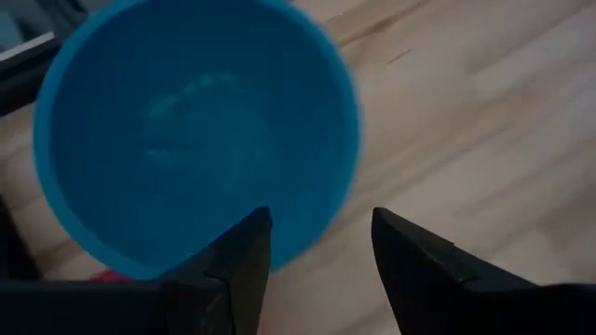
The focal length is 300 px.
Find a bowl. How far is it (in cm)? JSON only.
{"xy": [196, 130], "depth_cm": 19.5}
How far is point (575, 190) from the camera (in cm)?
22.1
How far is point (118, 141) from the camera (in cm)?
17.0
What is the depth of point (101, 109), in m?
0.161
